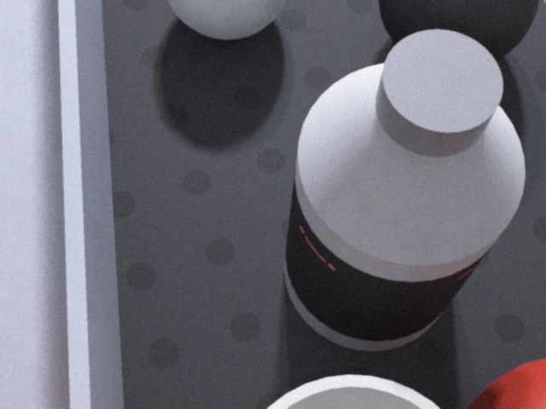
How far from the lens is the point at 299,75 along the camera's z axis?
37.1 centimetres

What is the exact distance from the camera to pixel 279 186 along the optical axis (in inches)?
13.72

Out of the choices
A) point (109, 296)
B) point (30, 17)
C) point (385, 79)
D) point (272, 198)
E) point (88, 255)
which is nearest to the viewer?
point (385, 79)

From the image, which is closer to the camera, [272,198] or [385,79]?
[385,79]

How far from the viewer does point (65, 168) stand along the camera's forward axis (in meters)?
0.266

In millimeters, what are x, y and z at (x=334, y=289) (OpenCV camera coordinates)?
(20, 28, 271)

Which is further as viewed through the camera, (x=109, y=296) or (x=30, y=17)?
(x=30, y=17)

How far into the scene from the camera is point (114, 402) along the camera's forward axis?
28.7 centimetres

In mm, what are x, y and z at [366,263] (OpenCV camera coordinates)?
(27, 17, 239)

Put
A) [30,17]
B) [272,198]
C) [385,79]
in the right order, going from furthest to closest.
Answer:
[30,17] > [272,198] > [385,79]

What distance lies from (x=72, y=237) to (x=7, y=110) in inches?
4.85

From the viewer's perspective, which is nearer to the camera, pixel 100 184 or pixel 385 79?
pixel 385 79

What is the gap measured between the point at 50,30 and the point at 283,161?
122 mm

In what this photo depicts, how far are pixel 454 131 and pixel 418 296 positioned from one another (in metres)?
0.075

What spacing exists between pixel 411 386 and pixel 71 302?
0.452ft

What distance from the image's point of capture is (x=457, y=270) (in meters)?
0.245

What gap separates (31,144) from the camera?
35.0 cm

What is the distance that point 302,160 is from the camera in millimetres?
242

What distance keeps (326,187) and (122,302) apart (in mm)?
126

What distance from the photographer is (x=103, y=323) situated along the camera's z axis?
28.0 centimetres

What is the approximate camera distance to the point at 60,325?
31.9cm

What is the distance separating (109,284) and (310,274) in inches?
3.05

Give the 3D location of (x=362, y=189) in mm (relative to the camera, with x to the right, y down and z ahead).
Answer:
(24, -4, 226)
